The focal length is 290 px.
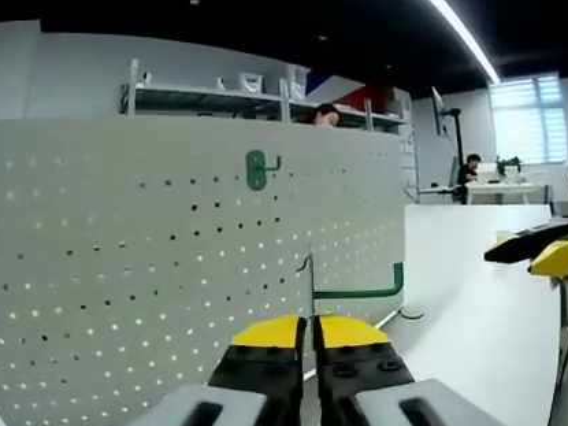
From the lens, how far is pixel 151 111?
237.3cm

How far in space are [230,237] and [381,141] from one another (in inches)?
12.90

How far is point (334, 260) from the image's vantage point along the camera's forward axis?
1.364 feet

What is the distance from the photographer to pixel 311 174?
376mm

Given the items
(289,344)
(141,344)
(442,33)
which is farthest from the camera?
(442,33)

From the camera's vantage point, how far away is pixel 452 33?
9.386 ft

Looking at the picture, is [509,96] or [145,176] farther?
[509,96]

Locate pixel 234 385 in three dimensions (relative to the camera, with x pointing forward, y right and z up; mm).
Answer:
(64, -13, -44)

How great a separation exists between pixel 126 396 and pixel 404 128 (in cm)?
506.0

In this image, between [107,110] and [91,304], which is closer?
[91,304]

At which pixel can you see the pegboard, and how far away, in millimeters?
(110, 256), 225 millimeters

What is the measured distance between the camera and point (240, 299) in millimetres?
317

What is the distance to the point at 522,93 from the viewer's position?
3905 millimetres

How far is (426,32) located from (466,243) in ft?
10.957

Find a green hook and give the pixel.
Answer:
(360, 293)

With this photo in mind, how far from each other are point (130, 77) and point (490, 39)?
4.533m

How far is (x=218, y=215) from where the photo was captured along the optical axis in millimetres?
295

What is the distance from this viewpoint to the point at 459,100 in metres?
4.810

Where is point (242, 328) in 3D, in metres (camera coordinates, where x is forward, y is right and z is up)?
(0.320, -0.049, -0.135)

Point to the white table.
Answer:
(478,310)
